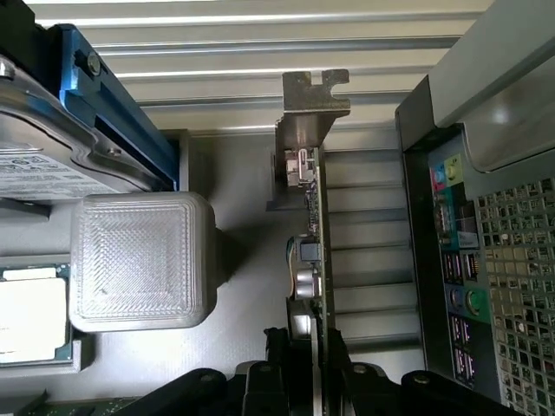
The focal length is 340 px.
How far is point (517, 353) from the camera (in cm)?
14.5
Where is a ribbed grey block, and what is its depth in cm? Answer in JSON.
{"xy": [140, 261], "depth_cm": 6.9}
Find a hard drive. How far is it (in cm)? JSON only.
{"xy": [43, 165], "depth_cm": 12.4}
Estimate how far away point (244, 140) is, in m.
0.221
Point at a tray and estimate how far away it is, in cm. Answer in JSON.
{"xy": [244, 287], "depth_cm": 20.7}
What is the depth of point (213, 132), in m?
0.225
